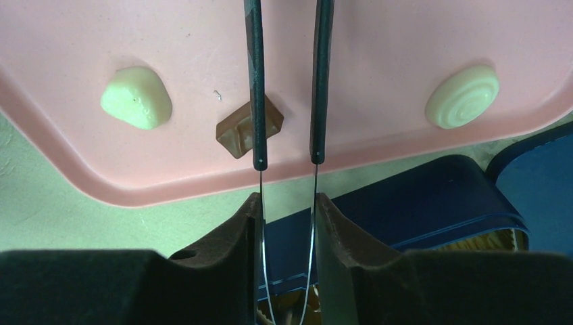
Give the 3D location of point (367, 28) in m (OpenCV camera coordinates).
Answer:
(0.037, -0.067, 0.141)

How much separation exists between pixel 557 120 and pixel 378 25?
0.14 m

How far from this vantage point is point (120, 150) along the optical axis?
181 mm

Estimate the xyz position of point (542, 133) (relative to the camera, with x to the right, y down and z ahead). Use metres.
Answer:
(0.160, -0.022, 0.185)

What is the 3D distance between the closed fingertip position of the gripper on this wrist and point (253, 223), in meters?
0.05

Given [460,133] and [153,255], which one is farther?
[460,133]

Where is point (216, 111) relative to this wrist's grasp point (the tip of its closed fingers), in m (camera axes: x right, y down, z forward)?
(-0.041, -0.047, 0.017)

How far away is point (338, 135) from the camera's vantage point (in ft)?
0.59

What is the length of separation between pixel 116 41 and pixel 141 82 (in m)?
0.02

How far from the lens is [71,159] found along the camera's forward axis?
0.591ft

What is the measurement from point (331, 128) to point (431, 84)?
0.06 meters

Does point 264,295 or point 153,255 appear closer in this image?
point 153,255

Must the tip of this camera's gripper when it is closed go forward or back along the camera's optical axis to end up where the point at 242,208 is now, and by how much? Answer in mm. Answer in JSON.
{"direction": "back", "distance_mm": 33}

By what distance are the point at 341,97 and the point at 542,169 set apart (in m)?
0.16

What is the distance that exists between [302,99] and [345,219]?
83mm

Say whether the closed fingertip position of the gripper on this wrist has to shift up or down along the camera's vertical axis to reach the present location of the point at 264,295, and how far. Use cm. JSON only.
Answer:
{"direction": "down", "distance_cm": 7.1}

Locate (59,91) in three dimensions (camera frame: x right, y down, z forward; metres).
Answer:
(-0.125, -0.041, 0.156)

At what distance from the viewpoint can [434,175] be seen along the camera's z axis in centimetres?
19.3

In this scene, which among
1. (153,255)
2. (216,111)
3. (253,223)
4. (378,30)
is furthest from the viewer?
(216,111)

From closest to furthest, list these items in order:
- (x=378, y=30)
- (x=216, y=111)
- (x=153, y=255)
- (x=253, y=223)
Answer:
1. (x=153, y=255)
2. (x=253, y=223)
3. (x=378, y=30)
4. (x=216, y=111)

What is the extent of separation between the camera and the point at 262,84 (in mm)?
122

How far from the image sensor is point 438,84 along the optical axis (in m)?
0.16

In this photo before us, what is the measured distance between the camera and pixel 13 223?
22.4cm

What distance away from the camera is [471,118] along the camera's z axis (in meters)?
0.16

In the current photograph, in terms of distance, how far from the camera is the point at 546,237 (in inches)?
9.95

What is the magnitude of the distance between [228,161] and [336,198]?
83 mm

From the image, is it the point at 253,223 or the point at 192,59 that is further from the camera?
the point at 192,59
